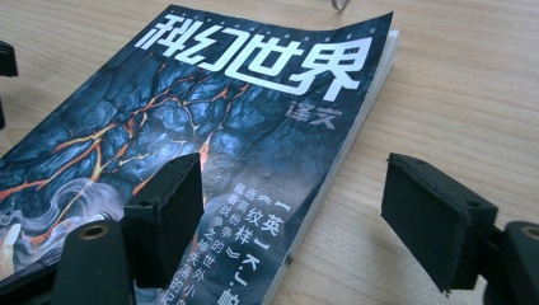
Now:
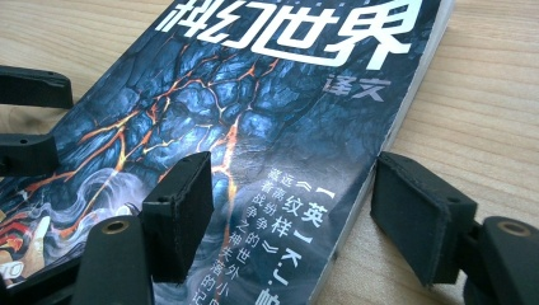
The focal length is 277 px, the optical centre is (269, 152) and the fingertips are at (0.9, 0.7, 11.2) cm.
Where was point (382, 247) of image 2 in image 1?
[328, 252]
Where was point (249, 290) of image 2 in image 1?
[213, 291]
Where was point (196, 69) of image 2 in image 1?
[173, 87]
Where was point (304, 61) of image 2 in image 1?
[271, 87]
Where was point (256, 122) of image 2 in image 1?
[226, 140]
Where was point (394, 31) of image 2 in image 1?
[347, 68]
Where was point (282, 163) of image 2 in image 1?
[247, 178]
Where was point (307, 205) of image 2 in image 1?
[266, 216]
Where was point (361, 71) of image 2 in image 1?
[319, 101]
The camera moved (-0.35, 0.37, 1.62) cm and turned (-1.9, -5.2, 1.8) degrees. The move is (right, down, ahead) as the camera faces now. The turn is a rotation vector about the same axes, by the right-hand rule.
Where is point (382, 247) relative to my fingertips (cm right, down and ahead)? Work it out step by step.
In image 1: (328, 252)
Lens distortion: small
Without the rotation = (328, 252) rotated by (1.9, 5.2, -1.8) degrees = (357, 242)
Disparity in x = 357 - 382 = -25 px
Pixels from centre = 357 - 269 = 88 px
Depth = (focal length * move right - pixels from centre * move ahead) / disparity = (277 * (-0.35) - 88 * 1.62) / (-25) = (-96.95 - 142.56) / (-25) = -239.51 / (-25) = 9.6 cm
Right of the camera = (x - centre x) * depth / focal length = (382 - 269) * 9.6 / 277 = 3.9 cm
Down from the camera = (y - centre y) * depth / focal length = (247 - 152) * 9.6 / 277 = 3.3 cm
From the fingertips = (right, down, depth) - fingertips = (3.9, 3.3, 9.6) - (0.9, 0.7, 11.2) = (3.0, 2.6, -1.6) cm
Would closing now pinch that exact spot? no
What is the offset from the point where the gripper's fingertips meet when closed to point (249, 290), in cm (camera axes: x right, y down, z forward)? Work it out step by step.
In image 1: (213, 291)
Lens distortion: small, but the parallax is too slight for a reliable depth
Depth by eye ~ 9.2 cm
Right of the camera = (x - centre x) * depth / focal length = (249 - 269) * 9.2 / 277 = -0.7 cm
Down from the camera = (y - centre y) * depth / focal length = (290 - 152) * 9.2 / 277 = 4.6 cm
From the fingertips = (right, down, depth) - fingertips = (-0.7, 4.6, 9.2) - (0.9, 0.7, 11.2) = (-1.6, 3.9, -2.0) cm
Would closing now pinch that exact spot? no
